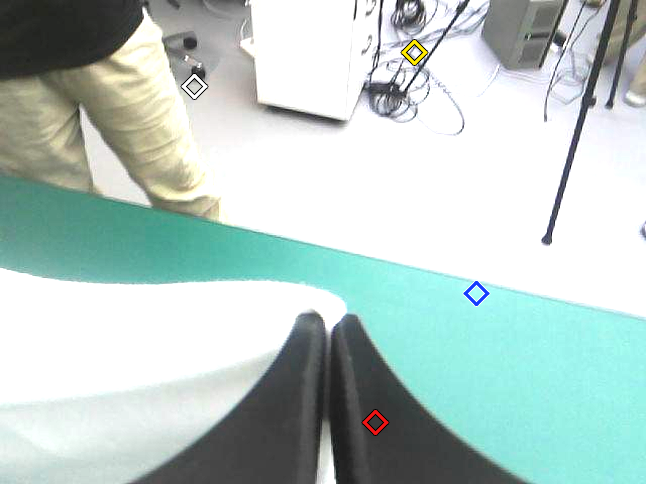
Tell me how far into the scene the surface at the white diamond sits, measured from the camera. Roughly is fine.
Roughly 227 cm.
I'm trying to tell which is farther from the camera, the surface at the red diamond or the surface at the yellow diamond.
The surface at the yellow diamond.
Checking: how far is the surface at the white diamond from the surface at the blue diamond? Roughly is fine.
Roughly 200 cm.
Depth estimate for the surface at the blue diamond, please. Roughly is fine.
Roughly 55 cm.
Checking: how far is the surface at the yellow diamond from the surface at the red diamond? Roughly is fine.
Roughly 259 cm.
